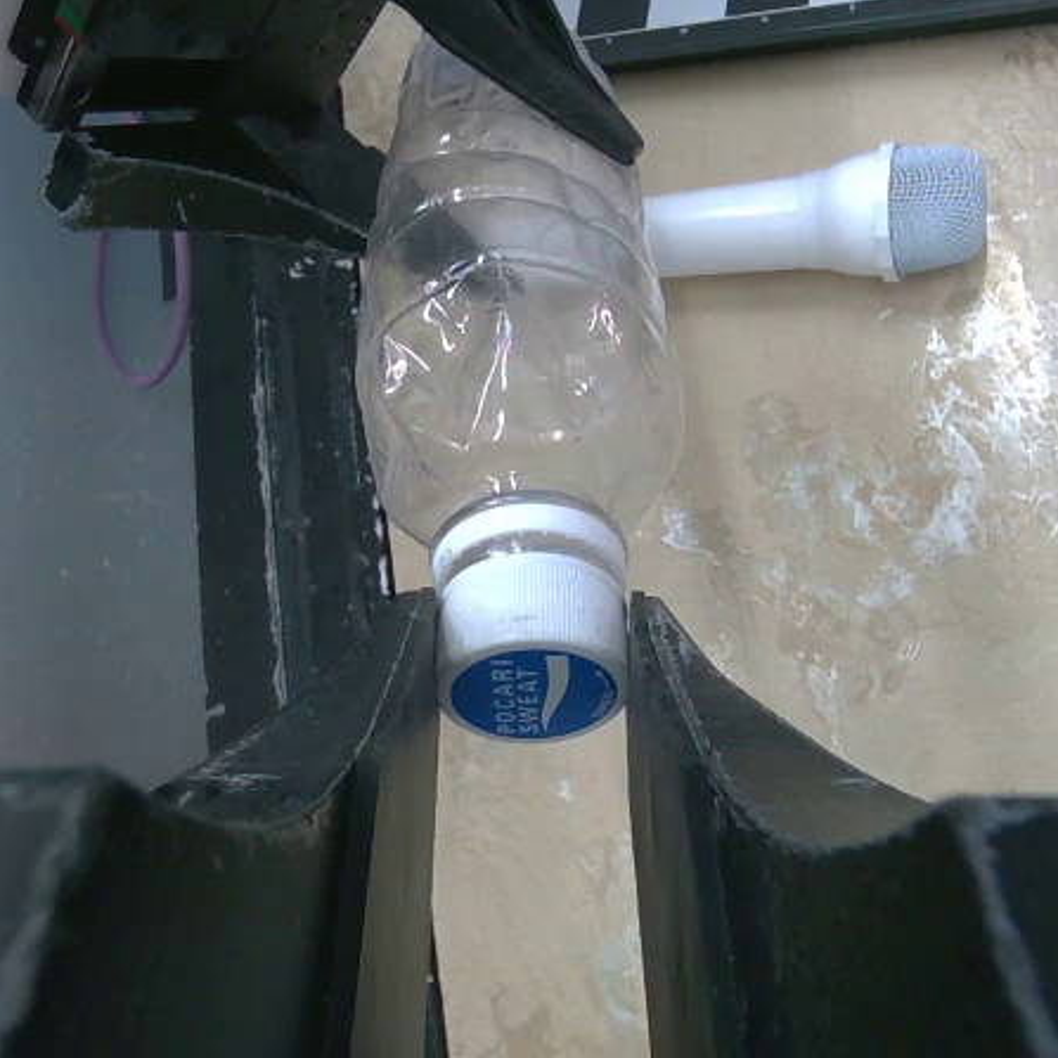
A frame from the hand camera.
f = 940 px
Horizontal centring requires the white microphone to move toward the left.
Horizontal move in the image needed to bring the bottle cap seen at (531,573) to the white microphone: right.
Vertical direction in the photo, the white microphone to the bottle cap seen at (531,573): down.
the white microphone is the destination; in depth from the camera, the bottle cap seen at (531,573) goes farther
